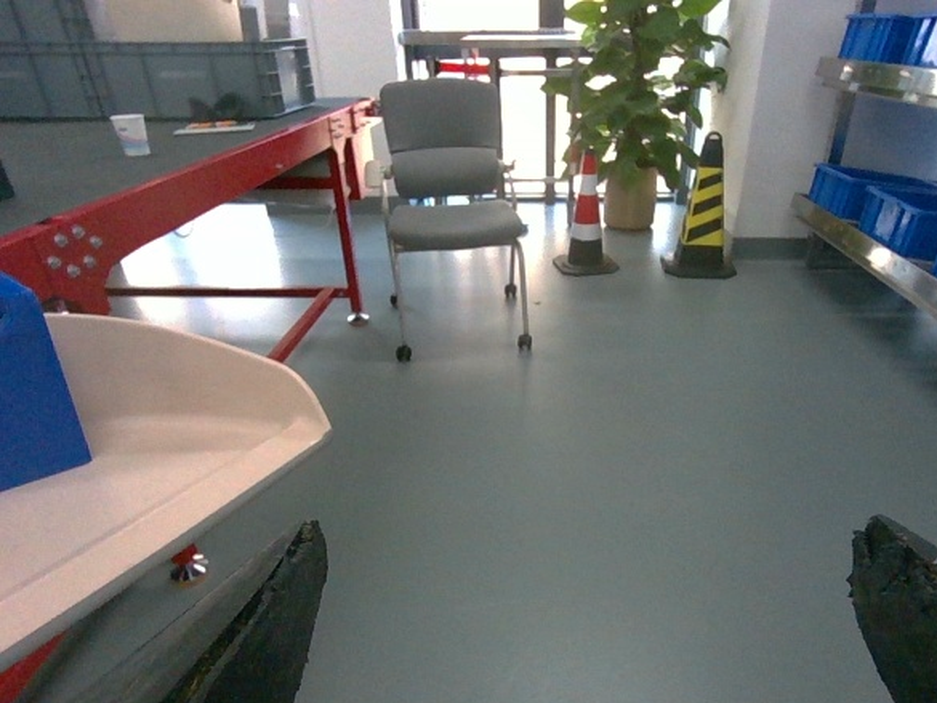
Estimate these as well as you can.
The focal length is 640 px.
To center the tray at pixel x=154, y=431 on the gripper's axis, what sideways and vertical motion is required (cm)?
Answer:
To center the tray at pixel x=154, y=431 on the tool axis, the gripper moves 19.1 centimeters to the left and 10.0 centimeters down.
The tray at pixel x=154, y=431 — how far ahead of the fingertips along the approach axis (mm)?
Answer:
Measured along the approach axis, the fingertips are short of the tray at pixel x=154, y=431 by 181 millimeters.
